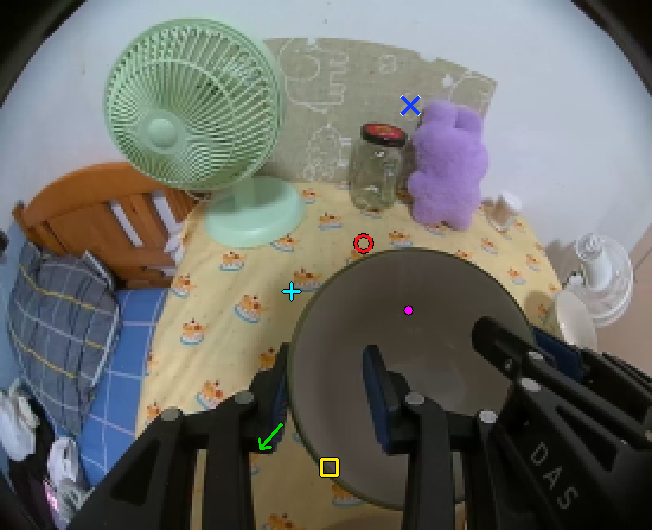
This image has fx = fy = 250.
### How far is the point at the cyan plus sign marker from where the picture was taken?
31.8 cm

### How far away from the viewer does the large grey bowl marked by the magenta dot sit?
13.2 cm

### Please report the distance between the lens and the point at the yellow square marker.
7.3 cm

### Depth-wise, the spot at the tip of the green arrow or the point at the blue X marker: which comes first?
the spot at the tip of the green arrow

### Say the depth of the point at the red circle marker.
37.1 cm

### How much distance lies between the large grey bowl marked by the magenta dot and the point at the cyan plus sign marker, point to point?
20.7 cm

